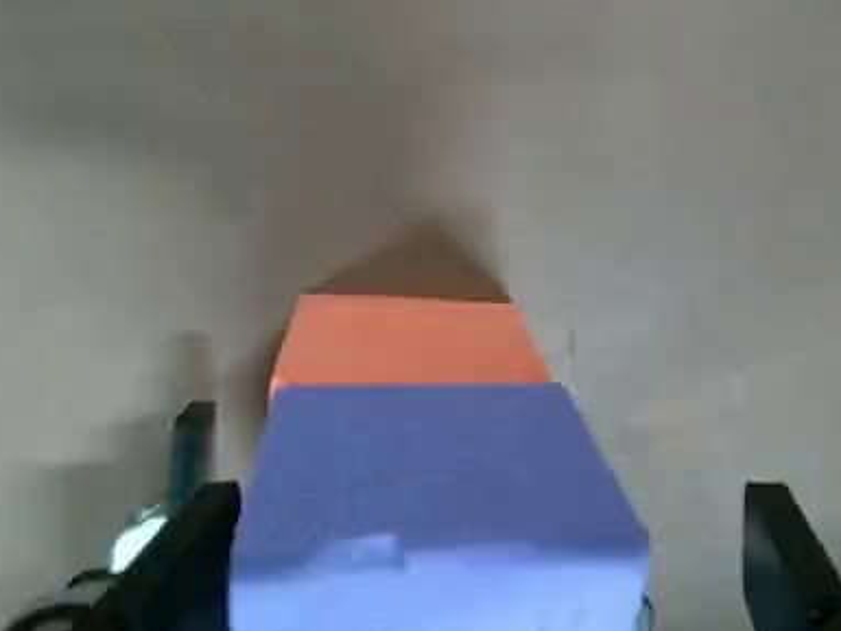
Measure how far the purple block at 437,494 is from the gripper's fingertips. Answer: 4.0 cm.
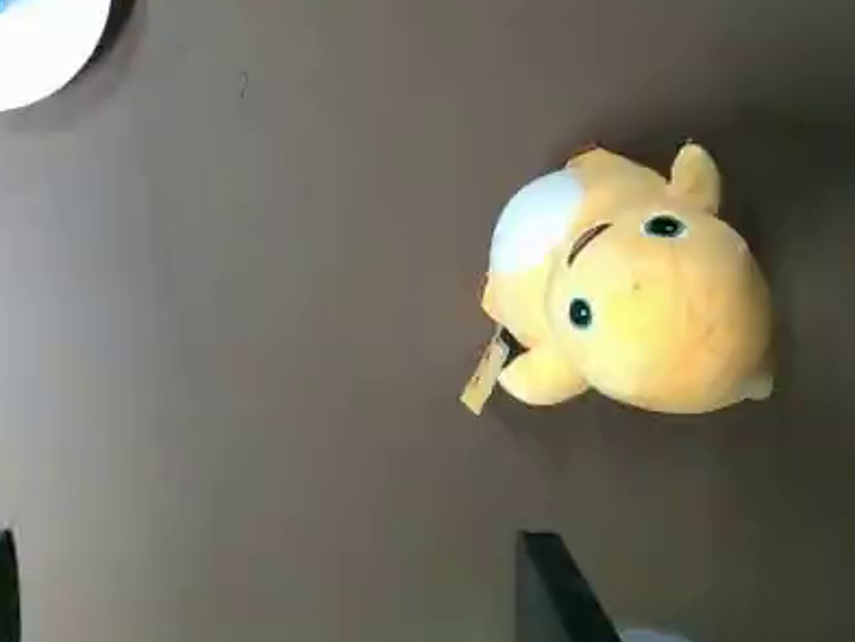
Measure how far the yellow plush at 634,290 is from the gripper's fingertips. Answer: 30.1 cm.
